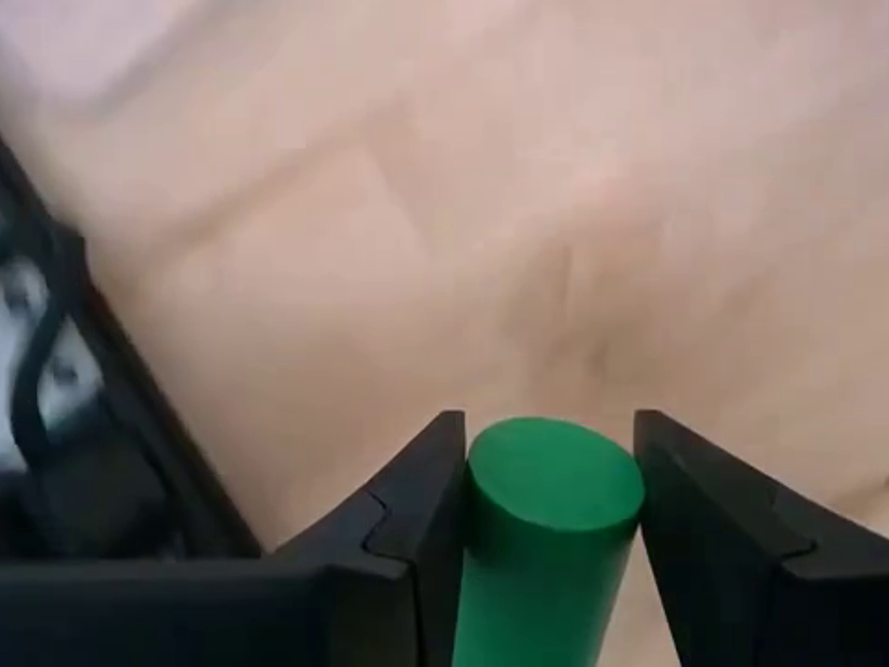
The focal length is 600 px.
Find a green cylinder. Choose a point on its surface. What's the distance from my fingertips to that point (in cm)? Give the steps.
Where the fingertips would meet: pixel (543, 445), depth ≈ 11.0 cm
Green cylinder: pixel (538, 528), depth ≈ 8.0 cm
Ahead = object depth - fingertip depth = 8.0 - 11.0 = -3.0 cm
Right of the fingertips ≈ -0.3 cm
Down from the fingertips ≈ 0.6 cm
Total distance = √(ahead² + right² + down²) = √((-3.0)² + (-0.3)² + 0.6²) = 3.1 cm
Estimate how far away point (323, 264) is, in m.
0.211
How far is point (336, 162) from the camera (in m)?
0.204
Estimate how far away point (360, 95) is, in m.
0.198
